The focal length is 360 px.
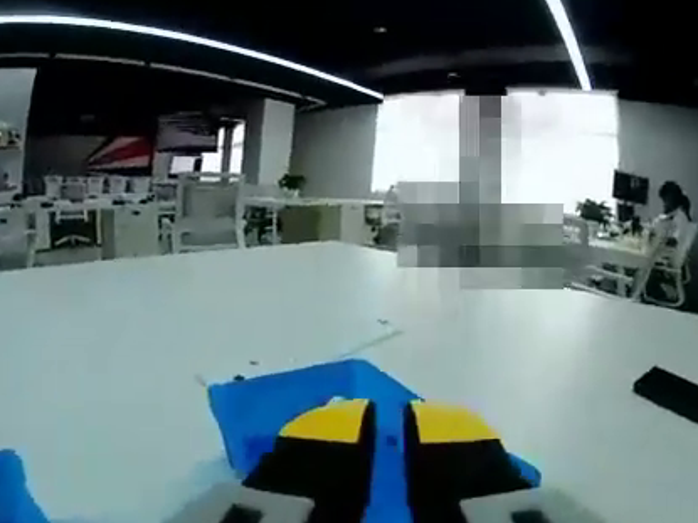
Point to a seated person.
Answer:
(673, 227)

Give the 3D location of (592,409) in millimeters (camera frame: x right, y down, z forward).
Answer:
(231, 148, 261)

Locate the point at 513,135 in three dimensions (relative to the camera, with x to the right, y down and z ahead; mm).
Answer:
(2178, -1672, 4131)

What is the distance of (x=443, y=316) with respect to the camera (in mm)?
524

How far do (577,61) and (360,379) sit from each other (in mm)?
4011

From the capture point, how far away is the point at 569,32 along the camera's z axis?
7.158 ft

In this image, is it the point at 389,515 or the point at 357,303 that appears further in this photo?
the point at 357,303

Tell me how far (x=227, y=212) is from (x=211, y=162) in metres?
4.160

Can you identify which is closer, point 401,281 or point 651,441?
point 651,441

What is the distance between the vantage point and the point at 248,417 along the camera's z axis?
0.213 m

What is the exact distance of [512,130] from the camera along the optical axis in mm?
4135

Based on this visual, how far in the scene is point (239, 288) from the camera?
60.3 cm

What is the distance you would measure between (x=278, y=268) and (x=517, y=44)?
390.8 centimetres

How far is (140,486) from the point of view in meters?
0.163

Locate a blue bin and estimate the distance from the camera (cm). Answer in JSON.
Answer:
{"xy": [303, 399], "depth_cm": 24.3}

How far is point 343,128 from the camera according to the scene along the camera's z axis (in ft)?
18.933

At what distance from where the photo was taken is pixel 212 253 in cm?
85.6

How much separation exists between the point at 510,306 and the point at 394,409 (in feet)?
1.428

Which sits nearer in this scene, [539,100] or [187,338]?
[187,338]

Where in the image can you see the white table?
(68, 345)
